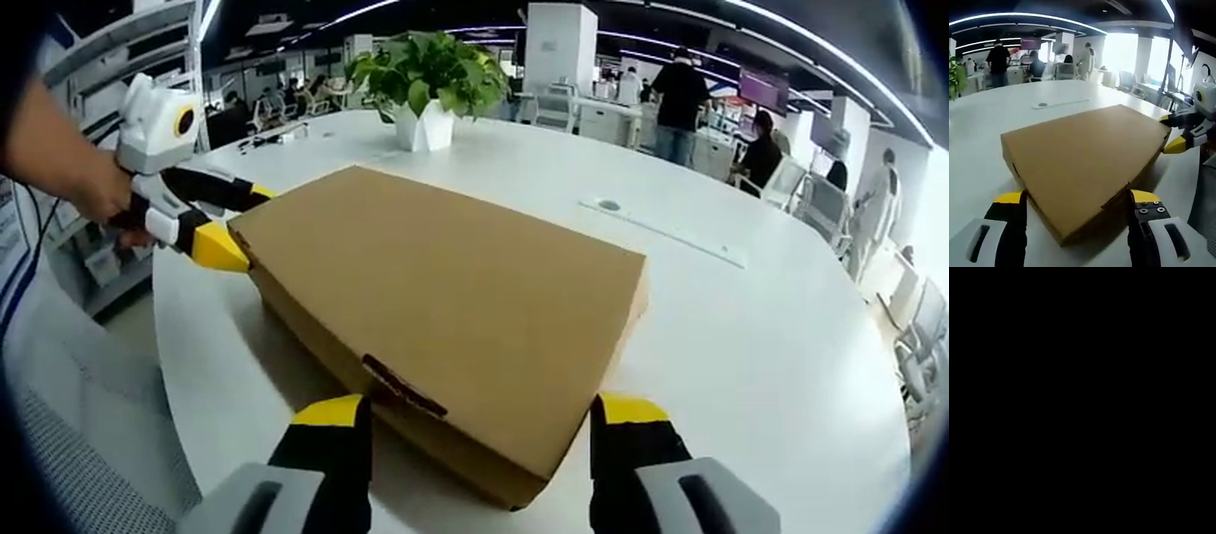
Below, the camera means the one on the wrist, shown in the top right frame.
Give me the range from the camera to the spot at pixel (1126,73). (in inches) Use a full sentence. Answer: The z-distance from the camera to the spot at pixel (1126,73) is 109.8 in.
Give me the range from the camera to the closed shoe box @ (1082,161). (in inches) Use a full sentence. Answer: The z-distance from the camera to the closed shoe box @ (1082,161) is 5.1 in.
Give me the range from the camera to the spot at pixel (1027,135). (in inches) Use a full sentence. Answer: The z-distance from the camera to the spot at pixel (1027,135) is 6.0 in.
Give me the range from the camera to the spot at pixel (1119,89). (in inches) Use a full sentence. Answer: The z-distance from the camera to the spot at pixel (1119,89) is 107.8 in.
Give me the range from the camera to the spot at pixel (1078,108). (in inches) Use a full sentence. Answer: The z-distance from the camera to the spot at pixel (1078,108) is 20.8 in.
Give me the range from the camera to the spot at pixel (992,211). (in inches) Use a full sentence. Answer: The z-distance from the camera to the spot at pixel (992,211) is 2.4 in.
